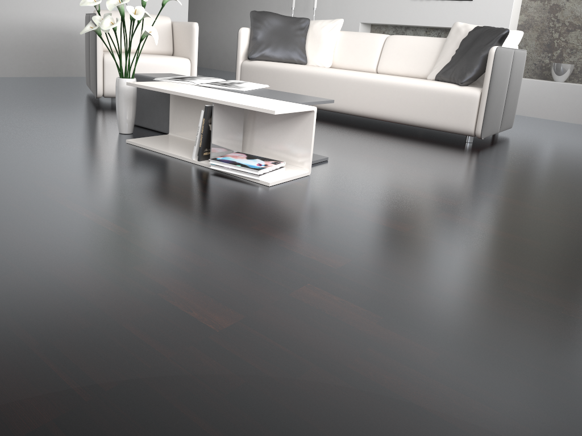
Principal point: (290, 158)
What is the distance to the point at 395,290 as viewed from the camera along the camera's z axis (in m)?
1.27

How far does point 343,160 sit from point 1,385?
1980 millimetres

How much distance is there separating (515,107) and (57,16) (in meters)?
4.48

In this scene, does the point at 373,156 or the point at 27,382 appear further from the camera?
the point at 373,156

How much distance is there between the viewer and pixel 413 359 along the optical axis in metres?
0.99

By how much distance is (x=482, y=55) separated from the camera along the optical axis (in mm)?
3337

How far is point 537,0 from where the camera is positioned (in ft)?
17.6

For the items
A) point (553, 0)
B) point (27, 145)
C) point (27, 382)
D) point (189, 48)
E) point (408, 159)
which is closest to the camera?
point (27, 382)

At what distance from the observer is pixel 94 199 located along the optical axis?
68.3 inches

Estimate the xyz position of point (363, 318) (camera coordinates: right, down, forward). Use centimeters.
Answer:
(16, 36, 113)

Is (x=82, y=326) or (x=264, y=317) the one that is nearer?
(x=82, y=326)

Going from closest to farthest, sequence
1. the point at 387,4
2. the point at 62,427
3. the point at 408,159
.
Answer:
1. the point at 62,427
2. the point at 408,159
3. the point at 387,4

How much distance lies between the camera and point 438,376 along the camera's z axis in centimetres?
95

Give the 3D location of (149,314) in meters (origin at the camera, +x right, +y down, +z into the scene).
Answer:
(-0.30, 0.34, 1.07)

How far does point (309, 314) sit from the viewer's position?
1.12 metres

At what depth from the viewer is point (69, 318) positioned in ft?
3.38

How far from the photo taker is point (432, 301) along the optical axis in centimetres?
123

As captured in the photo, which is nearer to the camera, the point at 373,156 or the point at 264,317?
the point at 264,317

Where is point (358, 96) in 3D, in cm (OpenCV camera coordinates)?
(52, -47, 381)

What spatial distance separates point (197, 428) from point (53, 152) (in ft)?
6.07

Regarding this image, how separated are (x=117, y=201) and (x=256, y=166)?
63 centimetres

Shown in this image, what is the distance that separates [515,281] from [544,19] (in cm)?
486

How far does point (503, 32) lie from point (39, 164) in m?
2.84
